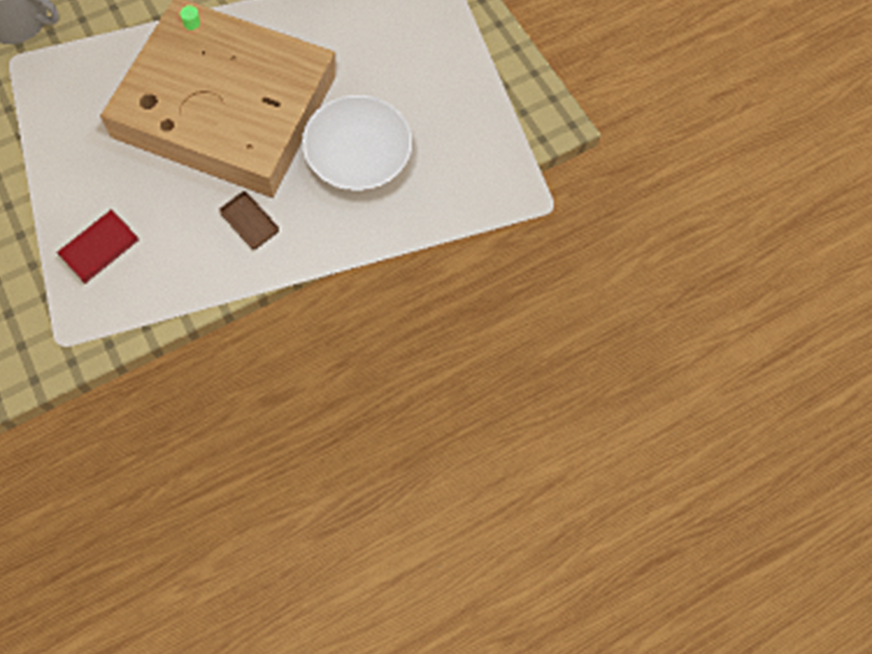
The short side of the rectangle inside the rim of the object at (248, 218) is 0.036 m.
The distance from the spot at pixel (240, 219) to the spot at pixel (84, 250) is 0.177 m.
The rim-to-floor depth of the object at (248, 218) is 0.008 m.
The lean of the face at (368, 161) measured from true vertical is 88 degrees.
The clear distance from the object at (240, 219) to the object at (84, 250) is 0.096 m.
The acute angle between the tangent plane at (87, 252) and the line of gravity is 90 degrees.
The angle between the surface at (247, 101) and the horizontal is 0 degrees.
